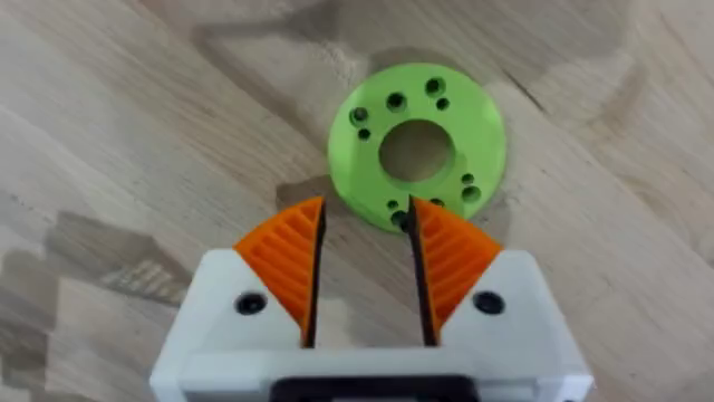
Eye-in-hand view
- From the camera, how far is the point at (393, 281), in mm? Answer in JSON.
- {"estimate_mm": 249}
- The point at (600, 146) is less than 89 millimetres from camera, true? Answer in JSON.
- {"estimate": false}
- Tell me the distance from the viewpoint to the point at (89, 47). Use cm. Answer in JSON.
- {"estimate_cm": 20.6}
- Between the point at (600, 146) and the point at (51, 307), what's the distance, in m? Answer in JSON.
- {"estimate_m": 0.343}
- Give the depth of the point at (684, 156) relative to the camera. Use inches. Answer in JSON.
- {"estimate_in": 8.7}
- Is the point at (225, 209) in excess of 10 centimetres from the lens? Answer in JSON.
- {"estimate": true}
